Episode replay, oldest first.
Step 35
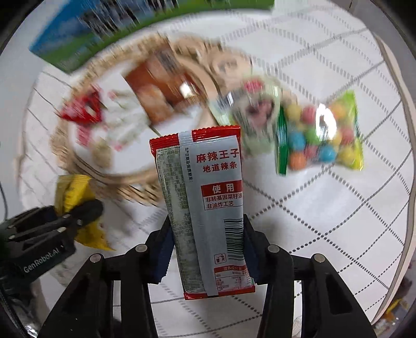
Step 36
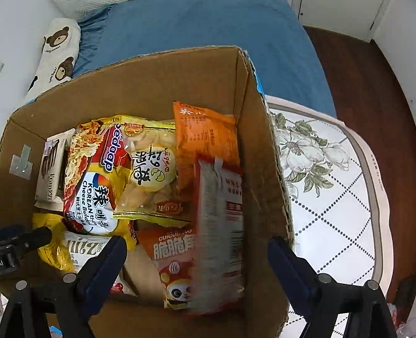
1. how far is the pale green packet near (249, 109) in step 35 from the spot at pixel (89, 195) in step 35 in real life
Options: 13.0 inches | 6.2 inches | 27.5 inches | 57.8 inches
6.2 inches
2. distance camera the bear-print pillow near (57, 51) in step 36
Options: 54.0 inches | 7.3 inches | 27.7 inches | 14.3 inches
27.7 inches
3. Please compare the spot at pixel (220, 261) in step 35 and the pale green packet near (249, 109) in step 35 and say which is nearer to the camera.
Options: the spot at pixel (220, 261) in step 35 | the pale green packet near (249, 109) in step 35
the spot at pixel (220, 261) in step 35
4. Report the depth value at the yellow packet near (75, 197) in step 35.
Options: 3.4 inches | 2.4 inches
3.4 inches
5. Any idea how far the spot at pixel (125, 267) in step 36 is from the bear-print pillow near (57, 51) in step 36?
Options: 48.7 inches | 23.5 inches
48.7 inches
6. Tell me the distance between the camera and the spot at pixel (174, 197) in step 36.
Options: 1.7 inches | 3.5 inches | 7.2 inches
7.2 inches
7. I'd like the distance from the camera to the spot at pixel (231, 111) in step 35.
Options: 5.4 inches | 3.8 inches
5.4 inches
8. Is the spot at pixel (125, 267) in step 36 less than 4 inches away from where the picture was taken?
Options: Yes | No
No
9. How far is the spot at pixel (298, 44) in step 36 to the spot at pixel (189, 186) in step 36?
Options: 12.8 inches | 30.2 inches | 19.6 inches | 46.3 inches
30.2 inches
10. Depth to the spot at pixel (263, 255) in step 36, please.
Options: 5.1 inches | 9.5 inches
5.1 inches
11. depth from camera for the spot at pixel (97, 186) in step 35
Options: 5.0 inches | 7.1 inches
7.1 inches
